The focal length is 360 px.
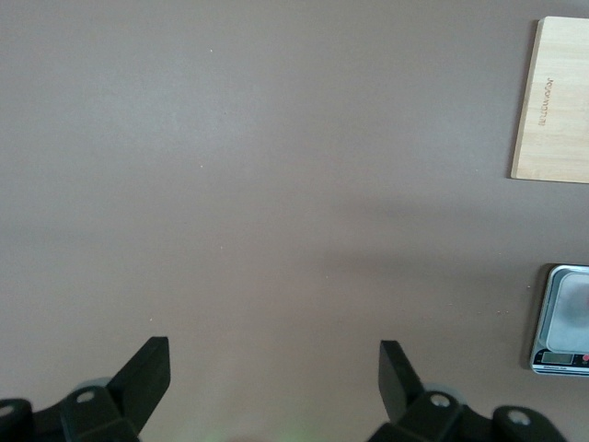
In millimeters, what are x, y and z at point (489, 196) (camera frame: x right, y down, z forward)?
(320, -47, 591)

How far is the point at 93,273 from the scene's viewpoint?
606 mm

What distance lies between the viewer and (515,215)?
0.598m

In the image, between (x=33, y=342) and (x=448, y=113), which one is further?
(x=33, y=342)

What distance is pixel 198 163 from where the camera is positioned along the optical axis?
0.575 metres

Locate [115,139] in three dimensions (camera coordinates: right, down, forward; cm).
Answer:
(-29.0, -13.6, 56.6)

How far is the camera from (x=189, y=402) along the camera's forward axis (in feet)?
2.146

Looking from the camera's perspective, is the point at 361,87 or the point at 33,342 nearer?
the point at 361,87

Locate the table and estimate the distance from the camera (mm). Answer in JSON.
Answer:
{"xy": [274, 354], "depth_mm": 638}

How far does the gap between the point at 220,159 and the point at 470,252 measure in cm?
44.9

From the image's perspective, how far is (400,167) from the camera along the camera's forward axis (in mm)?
580

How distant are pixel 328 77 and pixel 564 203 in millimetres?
448

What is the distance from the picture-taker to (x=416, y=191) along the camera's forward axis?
0.588 meters

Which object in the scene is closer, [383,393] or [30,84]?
[383,393]

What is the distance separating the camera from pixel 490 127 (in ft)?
1.873

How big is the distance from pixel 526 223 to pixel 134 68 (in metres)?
0.686

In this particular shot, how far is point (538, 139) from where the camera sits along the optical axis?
22.37 inches

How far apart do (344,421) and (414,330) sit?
0.220 m
